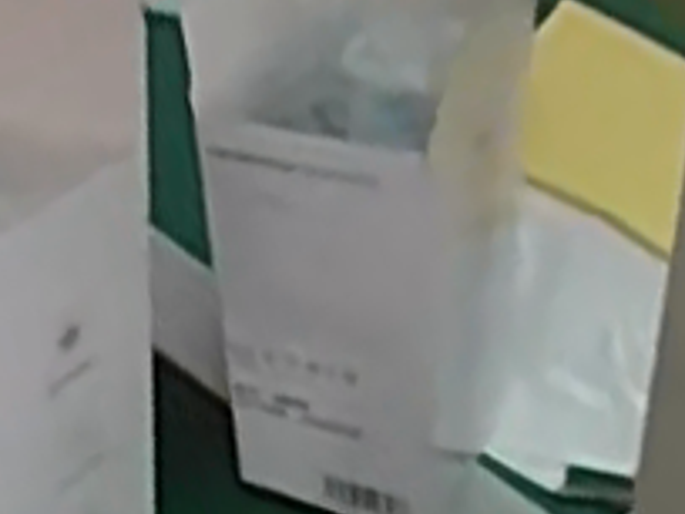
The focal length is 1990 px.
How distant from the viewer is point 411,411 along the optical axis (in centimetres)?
65.4

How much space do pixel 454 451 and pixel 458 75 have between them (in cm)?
17.2

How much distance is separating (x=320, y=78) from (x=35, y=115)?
11.6 centimetres

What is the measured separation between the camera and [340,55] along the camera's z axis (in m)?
0.612

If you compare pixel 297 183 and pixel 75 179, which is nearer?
pixel 75 179

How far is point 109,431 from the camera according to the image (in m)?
0.576

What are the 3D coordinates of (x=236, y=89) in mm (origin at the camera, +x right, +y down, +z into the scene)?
(-33, -52, 613)

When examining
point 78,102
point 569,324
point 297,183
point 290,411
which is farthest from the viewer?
point 569,324

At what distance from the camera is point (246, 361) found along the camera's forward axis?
0.651m

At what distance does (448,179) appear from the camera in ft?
1.950

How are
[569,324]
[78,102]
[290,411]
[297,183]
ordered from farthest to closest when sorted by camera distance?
1. [569,324]
2. [290,411]
3. [297,183]
4. [78,102]

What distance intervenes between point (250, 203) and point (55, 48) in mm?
107

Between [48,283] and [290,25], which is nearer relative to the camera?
[48,283]

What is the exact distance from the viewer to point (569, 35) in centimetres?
91.1

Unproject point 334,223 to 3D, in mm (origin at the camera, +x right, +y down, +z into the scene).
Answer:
(-3, -10, 602)

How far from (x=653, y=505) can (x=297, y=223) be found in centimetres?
13.7

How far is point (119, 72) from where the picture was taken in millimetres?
509

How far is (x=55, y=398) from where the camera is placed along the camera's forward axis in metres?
0.555

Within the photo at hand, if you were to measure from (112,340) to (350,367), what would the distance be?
0.109 metres

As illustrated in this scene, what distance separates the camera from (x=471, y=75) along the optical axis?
0.581m

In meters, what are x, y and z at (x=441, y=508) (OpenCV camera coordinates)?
(0.034, 0.086, 0.679)

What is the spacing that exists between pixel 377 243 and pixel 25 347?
0.121 metres

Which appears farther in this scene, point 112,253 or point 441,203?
point 441,203
